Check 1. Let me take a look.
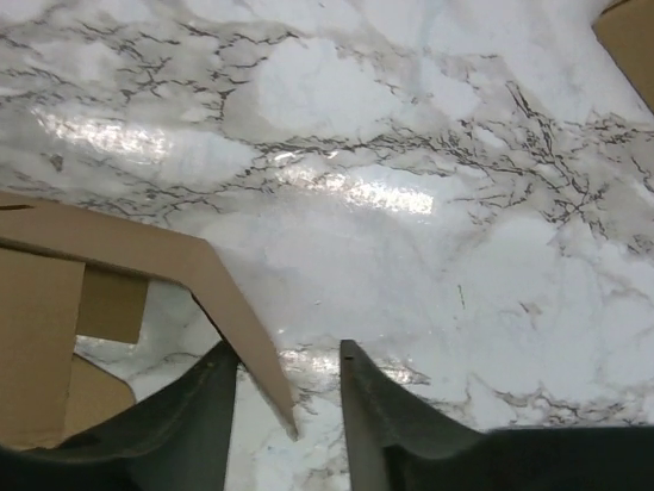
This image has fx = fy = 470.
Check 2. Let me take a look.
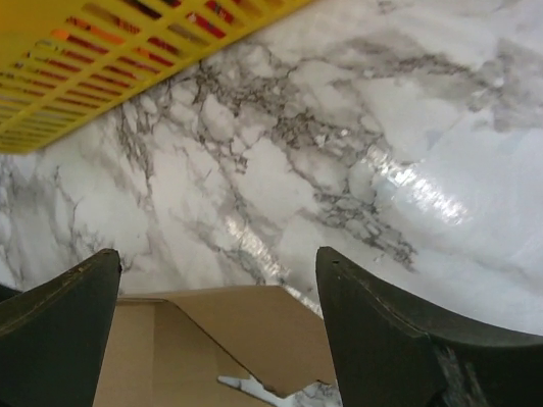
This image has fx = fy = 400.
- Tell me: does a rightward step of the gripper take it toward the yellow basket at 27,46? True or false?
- false
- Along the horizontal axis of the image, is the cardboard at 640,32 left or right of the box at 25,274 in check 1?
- right
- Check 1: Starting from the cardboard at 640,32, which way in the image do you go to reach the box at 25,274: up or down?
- down
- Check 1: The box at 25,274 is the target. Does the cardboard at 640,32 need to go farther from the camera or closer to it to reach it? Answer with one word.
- closer
